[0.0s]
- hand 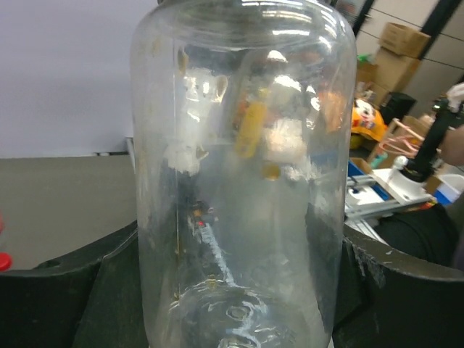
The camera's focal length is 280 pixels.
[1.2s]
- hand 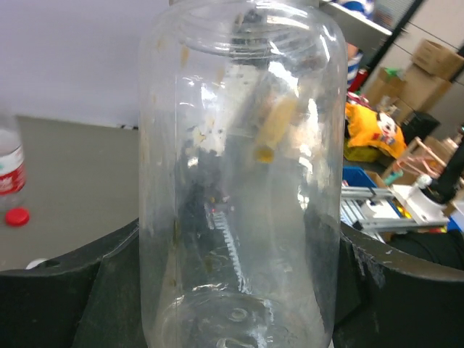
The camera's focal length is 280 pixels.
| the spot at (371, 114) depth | 2.670 m |
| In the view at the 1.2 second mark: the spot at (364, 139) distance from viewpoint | 2.624 m |
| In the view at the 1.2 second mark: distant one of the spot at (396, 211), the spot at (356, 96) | the spot at (356, 96) |
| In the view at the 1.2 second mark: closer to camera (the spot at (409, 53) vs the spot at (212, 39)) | the spot at (212, 39) |
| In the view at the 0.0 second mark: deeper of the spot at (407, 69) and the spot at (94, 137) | the spot at (407, 69) |
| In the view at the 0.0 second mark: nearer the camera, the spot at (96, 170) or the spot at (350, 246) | the spot at (350, 246) |
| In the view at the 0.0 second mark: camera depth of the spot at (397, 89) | 3.544 m |
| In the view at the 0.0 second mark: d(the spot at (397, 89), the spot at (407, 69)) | 0.246 m |
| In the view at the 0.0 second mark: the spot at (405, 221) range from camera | 0.852 m |
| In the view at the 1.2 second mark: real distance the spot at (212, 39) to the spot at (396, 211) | 0.971 m |
